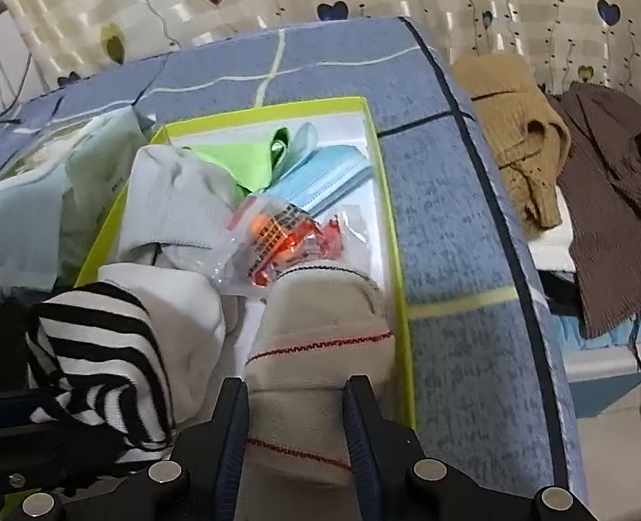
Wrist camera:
Operator: Give the depth of the beige red-stitched sock at pixel (321, 335) relative to the camera. [centimeters]
Robot: 12.9
Operator: Give the depth of point (203, 1) relative to the camera. [centimeters]
Robot: 54.8
Operator: Give the depth of point (574, 31) relative to the camera. [centimeters]
Robot: 56.6
Operator: Give the depth of point (59, 213) relative to the camera. [centimeters]
Robot: 19.9
Operator: Give the depth of point (272, 224) relative to the camera. [centimeters]
Robot: 17.7
